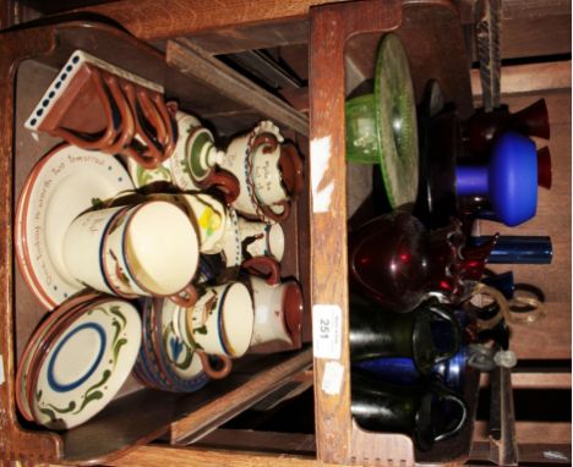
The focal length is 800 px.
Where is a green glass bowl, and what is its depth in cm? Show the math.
Position in the image: (387, 125)
Opposite edges: (383, 37), (393, 208)
Size in the image = √((393 − 383)² + (208 − 37)²) = 171 px
Real size ≈ 19.0 cm
Depth = focal length × real size ÷ size in the image = 800 × 19.0 ÷ 171 = 88.9 cm
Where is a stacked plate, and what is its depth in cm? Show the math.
Position in the image: (56, 213)
Opposite edges: (31, 290), (86, 150)
Size in the image = √((86 − 31)² + (290 − 150)²) = 150 px
Real size ≈ 15.9 cm
Depth = focal length × real size ÷ size in the image = 800 × 15.9 ÷ 150 = 84.8 cm
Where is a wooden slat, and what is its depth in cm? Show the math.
Position in the image: (238, 400)
Opposite edges: (170, 440), (311, 355)
Size in the image = √((311 − 170)² + (440 − 355)²) = 165 px
Real size ≈ 19.2 cm
Depth = focal length × real size ÷ size in the image = 800 × 19.2 ÷ 165 = 93.1 cm
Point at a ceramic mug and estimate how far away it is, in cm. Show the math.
Position in the image: (136, 251)
Opposite edges: (64, 243), (197, 258)
Size in the image = √((197 − 64)² + (258 − 243)²) = 134 px
Real size ≈ 14.0 cm
Depth = focal length × real size ÷ size in the image = 800 × 14.0 ÷ 134 = 83.6 cm
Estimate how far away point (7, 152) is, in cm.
78.1
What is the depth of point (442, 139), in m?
0.984
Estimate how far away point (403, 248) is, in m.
0.866
